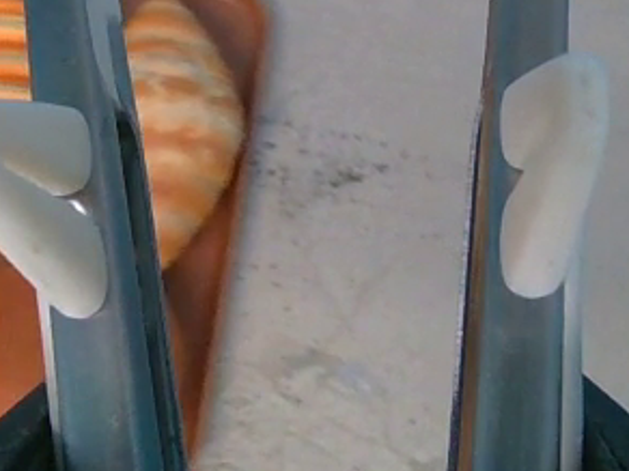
### Is the surface at x=205, y=76 or is the surface at x=561, y=110 the farther one from the camera?
(A) the surface at x=205, y=76 (B) the surface at x=561, y=110
(A) the surface at x=205, y=76

### How far is the surface at x=352, y=188 from me, looking through this camera?
(A) 79.0 cm (B) 41.0 cm
(B) 41.0 cm

### Where along the depth axis is the surface at x=16, y=304, counting from the camera?
(A) 17.9 cm (B) 31.6 cm
(B) 31.6 cm

